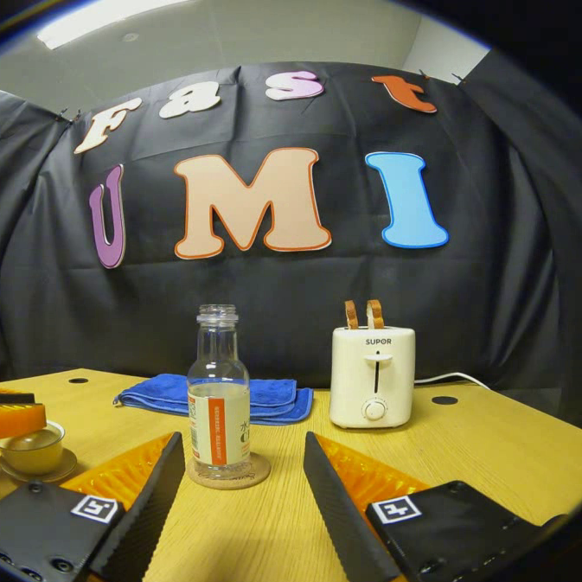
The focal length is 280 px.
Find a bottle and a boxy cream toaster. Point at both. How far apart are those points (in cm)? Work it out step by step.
Bottle: pixel (217, 374), depth ~ 22.7 cm
Boxy cream toaster: pixel (371, 351), depth ~ 33.0 cm
Offset in the image plane ~ 18.2 cm
Depth offset = 33.0 - 22.7 = 10.3 cm
Total distance = sqrt(offset in the image plane**2 + depth offset**2) = sqrt(18.2**2 + 10.3**2) = 20.9 cm
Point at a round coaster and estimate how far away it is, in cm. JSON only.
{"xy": [259, 463], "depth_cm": 26.4}
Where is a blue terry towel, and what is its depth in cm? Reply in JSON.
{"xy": [159, 394], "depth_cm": 48.4}
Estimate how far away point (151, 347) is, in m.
0.671
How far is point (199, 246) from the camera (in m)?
0.608
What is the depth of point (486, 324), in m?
0.451
